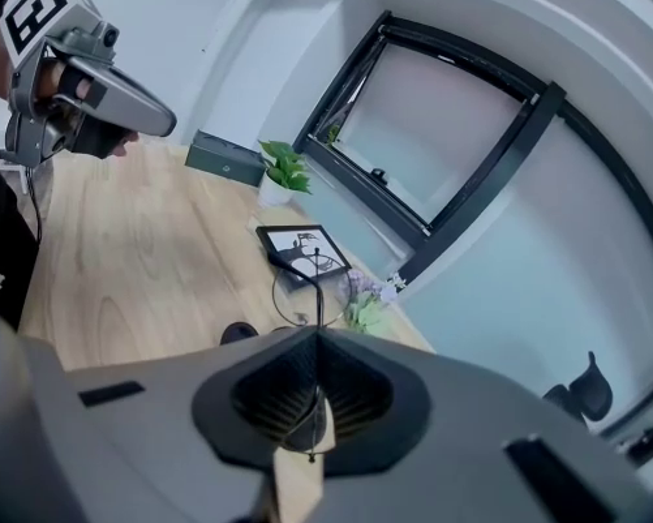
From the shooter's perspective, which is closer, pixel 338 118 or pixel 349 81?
pixel 349 81

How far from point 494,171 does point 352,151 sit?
76.4cm

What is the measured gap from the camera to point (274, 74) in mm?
680

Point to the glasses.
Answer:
(310,291)

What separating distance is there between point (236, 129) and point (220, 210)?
2.565 feet

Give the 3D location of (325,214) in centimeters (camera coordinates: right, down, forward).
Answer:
(-0.8, -26.8, 109.9)

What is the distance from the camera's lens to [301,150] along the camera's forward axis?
1039 mm

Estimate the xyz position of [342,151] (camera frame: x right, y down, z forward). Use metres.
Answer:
(0.098, -0.669, 1.087)

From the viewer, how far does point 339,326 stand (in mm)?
413

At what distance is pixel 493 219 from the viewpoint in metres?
0.675

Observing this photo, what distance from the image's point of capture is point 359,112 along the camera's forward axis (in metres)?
0.944

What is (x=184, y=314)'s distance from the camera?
24.5cm

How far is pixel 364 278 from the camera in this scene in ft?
1.481

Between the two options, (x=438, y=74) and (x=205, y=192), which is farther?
(x=438, y=74)

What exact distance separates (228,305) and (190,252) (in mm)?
124

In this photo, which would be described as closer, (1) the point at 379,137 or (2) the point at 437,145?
(2) the point at 437,145

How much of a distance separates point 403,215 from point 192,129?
4.866ft

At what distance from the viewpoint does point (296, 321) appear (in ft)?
1.179
